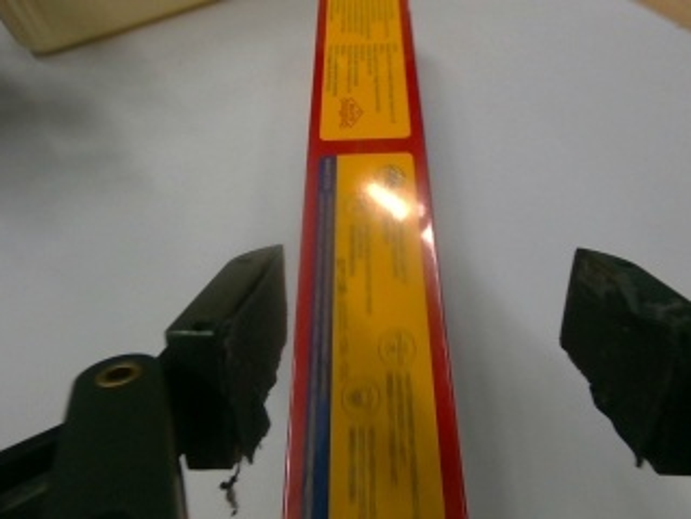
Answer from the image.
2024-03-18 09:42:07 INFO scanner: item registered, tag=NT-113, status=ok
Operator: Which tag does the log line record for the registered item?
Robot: The log line records the tag NT-113.
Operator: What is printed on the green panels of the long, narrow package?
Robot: The panels are yellow, with small printed text.
Operator: Tell me how far into the scene point <465, 158> sits, measured from the camera.
Robot: 10.7 in
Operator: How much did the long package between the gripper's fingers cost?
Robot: Can't tell from the photo.
Operator: Compute the depth of the box at <376, 269> in camera coordinates.
Robot: 6.8 in
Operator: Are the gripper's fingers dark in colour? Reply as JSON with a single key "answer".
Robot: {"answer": "yes"}
